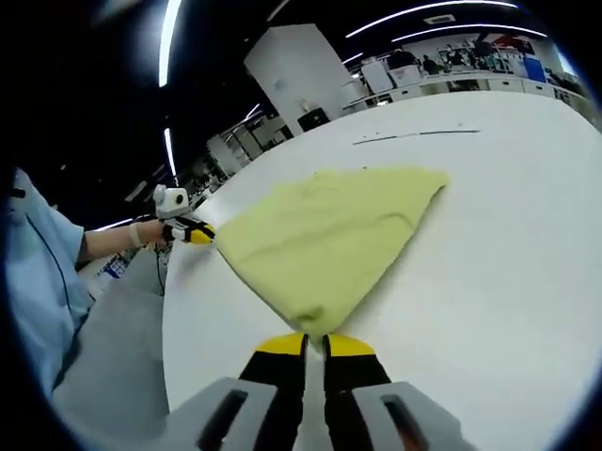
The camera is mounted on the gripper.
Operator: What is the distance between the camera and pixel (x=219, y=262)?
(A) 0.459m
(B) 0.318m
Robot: B
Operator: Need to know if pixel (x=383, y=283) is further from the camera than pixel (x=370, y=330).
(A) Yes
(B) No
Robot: A
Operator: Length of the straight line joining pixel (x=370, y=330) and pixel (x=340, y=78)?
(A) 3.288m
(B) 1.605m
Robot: A
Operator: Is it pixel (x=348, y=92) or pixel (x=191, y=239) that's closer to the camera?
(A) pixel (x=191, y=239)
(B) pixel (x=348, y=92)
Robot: A
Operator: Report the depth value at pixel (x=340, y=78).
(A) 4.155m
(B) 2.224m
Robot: B
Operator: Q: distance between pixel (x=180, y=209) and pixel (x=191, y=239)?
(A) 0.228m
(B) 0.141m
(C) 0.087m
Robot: C
